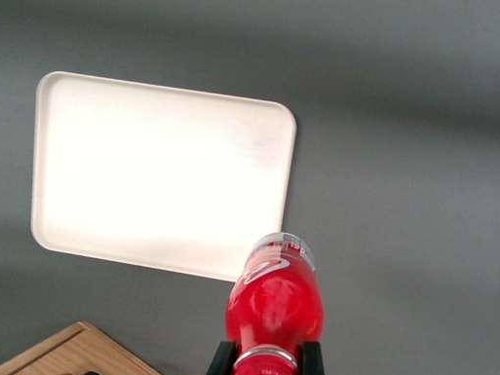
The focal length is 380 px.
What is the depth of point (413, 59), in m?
0.52
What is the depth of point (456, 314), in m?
0.56
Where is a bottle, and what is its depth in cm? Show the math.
Location: (275, 312)
Opposite edges: (232, 340), (315, 340)
Size in the image = 315 - 232 = 83 px
Real size ~ 3.7 cm
Distance from the camera = focal length * real size / size in the image = 380 * 3.7 / 83 = 16.9 cm
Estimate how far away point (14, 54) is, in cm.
54.6
